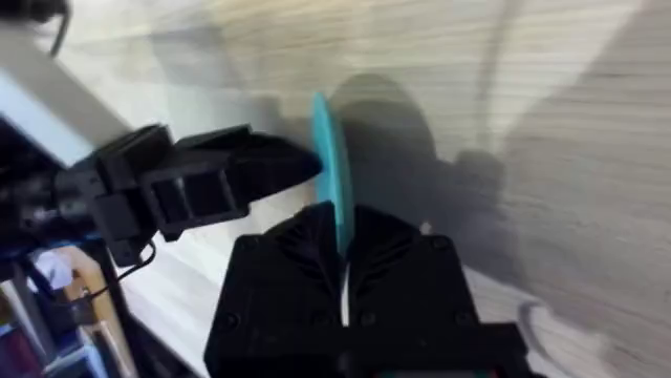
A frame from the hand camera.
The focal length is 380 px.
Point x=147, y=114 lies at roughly 0.42 m from the camera.
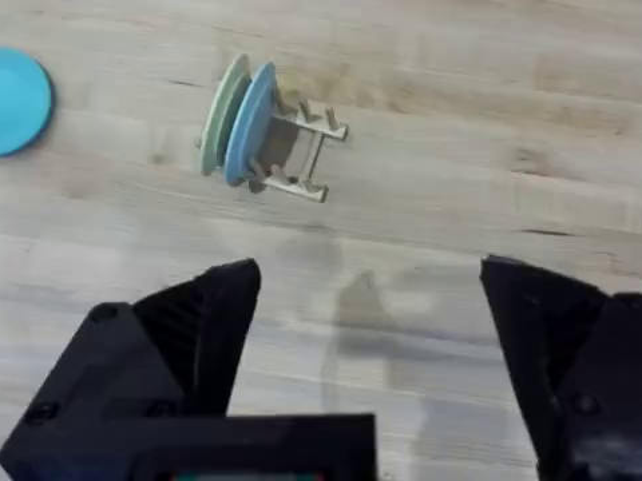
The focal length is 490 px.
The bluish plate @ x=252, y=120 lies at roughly 0.41 m from the camera.
